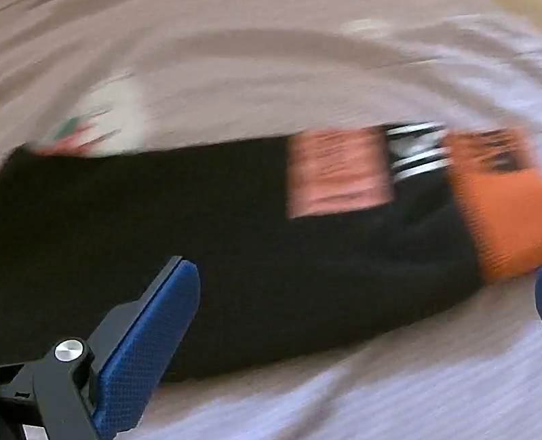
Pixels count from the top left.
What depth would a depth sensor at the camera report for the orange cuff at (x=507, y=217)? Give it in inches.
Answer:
6.0 inches
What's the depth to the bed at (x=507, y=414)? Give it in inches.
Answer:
4.9 inches
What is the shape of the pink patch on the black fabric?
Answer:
The pink patch is roughly rectangular.
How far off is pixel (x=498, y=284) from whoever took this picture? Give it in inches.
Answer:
6.1 inches
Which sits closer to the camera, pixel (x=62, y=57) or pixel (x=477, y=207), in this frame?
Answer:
pixel (x=477, y=207)
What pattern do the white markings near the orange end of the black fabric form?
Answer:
Stripes
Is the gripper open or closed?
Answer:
The gripper is open.
